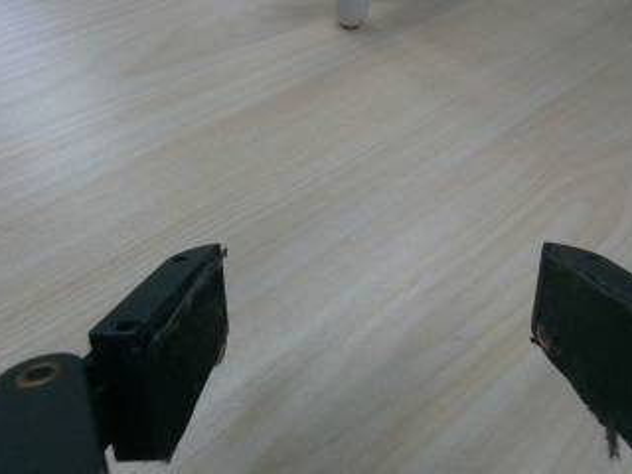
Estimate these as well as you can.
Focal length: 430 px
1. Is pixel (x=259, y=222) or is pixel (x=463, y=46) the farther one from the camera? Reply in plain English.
pixel (x=463, y=46)
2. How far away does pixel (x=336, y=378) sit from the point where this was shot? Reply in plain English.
That's 12.8 cm.
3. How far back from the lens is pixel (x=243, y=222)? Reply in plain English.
I'd say 16.0 cm.
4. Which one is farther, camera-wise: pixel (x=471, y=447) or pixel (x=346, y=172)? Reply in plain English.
Pixel (x=346, y=172) lies farther out.
